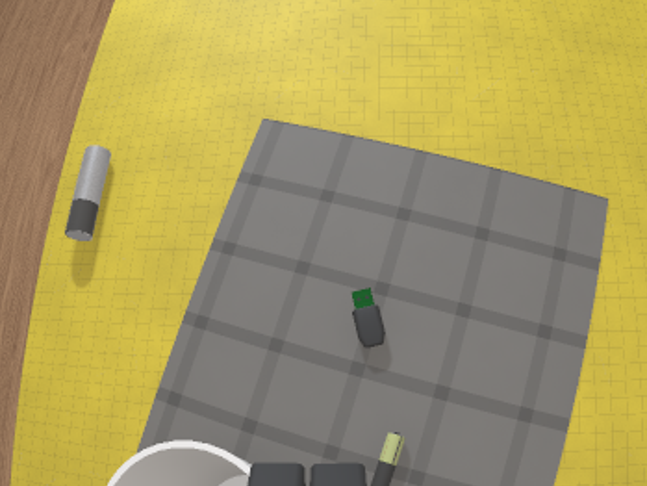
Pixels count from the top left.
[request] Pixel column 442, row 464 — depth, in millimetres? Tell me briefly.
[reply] That's 312mm.
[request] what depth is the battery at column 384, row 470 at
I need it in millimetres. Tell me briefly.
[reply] I'd estimate 306mm.
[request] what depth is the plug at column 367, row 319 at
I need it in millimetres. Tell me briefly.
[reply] It's about 340mm away.
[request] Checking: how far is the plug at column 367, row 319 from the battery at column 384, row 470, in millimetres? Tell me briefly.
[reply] It comes to 89mm.
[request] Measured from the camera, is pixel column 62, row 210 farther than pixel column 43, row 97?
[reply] no
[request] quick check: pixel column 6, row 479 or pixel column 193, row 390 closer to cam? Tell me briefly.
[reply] Pixel column 193, row 390, I think.
